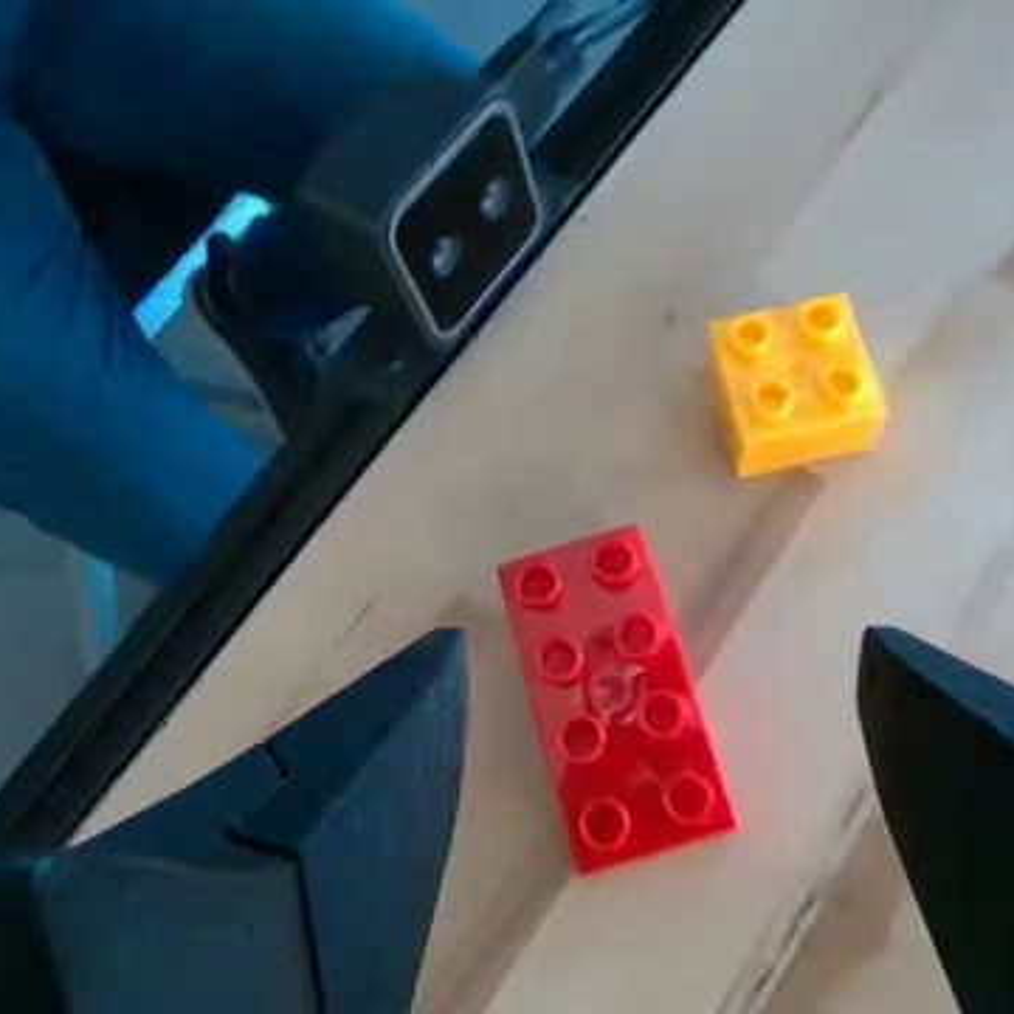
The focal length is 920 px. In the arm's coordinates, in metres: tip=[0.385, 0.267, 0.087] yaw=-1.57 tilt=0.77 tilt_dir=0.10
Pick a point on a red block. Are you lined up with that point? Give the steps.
Red block: at (618, 699)
Spot straight below the gripper: (682, 755)
Error right in the picture ≈ -0.012 m
Error up in the picture ≈ 0.011 m
Picture right, in the arm's axes = (cos(yaw), sin(yaw)) = (cos(-1.57), sin(-1.57)) = (0.001, -1.000)
Picture up, in the arm's axes = (-sin(yaw), cos(yaw)) = (1.000, 0.001)
Move = error right * picture right + error up * picture up = -0.012 * (0.001, -1.000) + 0.011 * (1.000, 0.001) = (0.011, 0.012) m
New position = tip + move = (0.385, 0.267) + (0.011, 0.012) = (0.396, 0.279) m
Length of the move = sqrt(0.011^2 + 0.012^2) = 0.016 m
Lined up (within 0.02 m)? 0.016 < 0.02, so yes
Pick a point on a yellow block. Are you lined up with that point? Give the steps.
Yellow block: at (795, 387)
Spot straight below the gripper: (682, 755)
Error right in the picture ≈ 0.028 m
Error up in the picture ≈ 0.077 m
Picture right, in the arm's axes = (cos(yaw), sin(yaw)) = (cos(-1.57), sin(-1.57)) = (0.001, -1.000)
Picture up, in the arm's axes = (-sin(yaw), cos(yaw)) = (1.000, 0.001)
Move = error right * picture right + error up * picture up = 0.028 * (0.001, -1.000) + 0.077 * (1.000, 0.001) = (0.077, -0.028) m
New position = tip + move = (0.385, 0.267) + (0.077, -0.028) = (0.462, 0.239) m
Length of the move = sqrt(0.077^2 + (-0.028)^2) = 0.082 m
Lined up (within 0.02 m)? 0.082 >= 0.02, so no
